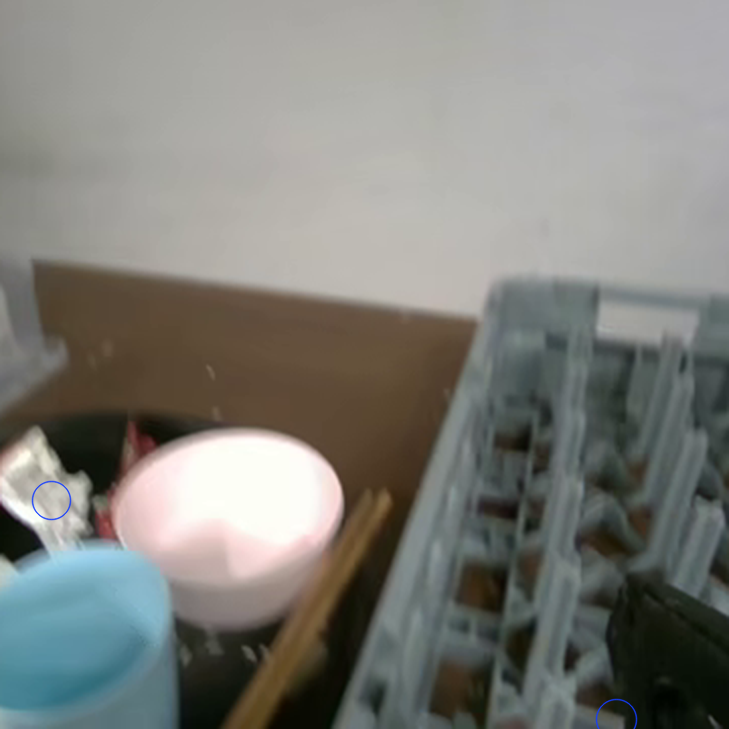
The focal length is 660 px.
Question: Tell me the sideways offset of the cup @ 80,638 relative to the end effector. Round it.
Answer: 9 cm to the left.

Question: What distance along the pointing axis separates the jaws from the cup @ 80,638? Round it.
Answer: The cup @ 80,638 is 13 cm ahead.

